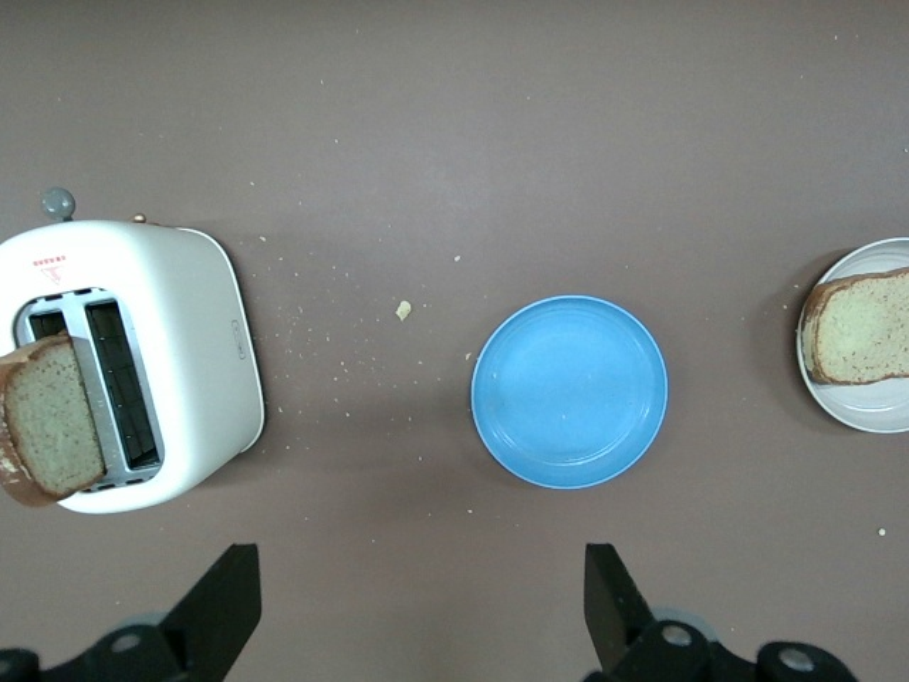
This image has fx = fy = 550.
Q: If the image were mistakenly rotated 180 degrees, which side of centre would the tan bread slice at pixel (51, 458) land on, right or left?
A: Right.
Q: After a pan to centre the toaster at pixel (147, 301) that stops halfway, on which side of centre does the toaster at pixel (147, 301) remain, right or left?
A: Left.
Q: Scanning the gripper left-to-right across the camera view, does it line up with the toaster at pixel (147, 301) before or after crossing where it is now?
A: Before.
